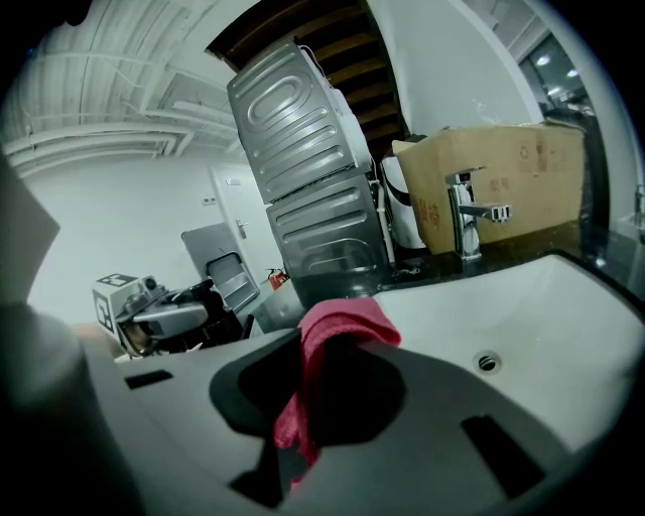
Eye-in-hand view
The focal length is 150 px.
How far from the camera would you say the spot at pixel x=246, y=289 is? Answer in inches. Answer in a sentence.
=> Measured from the camera, the spot at pixel x=246, y=289 is 73.7 inches away.
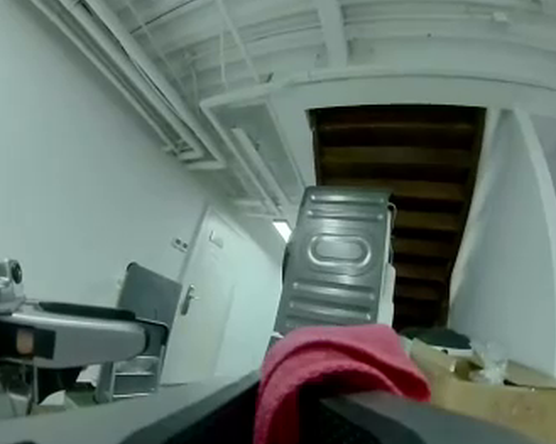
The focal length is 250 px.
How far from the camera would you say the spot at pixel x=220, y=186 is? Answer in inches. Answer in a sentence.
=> Measured from the camera, the spot at pixel x=220, y=186 is 121.5 inches away.
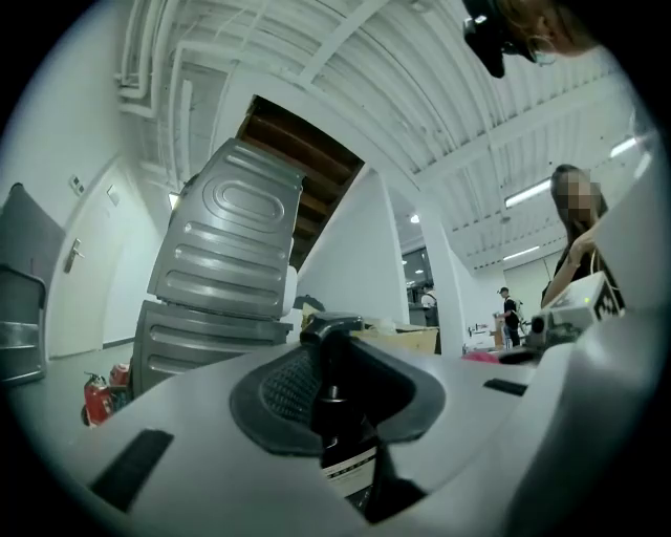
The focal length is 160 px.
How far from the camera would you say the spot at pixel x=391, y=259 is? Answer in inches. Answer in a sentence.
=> Measured from the camera, the spot at pixel x=391, y=259 is 47.0 inches away.
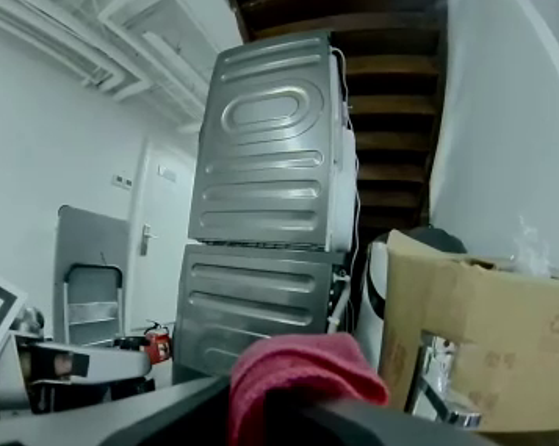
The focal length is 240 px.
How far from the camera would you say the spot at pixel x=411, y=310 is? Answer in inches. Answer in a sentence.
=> Measured from the camera, the spot at pixel x=411, y=310 is 17.5 inches away.
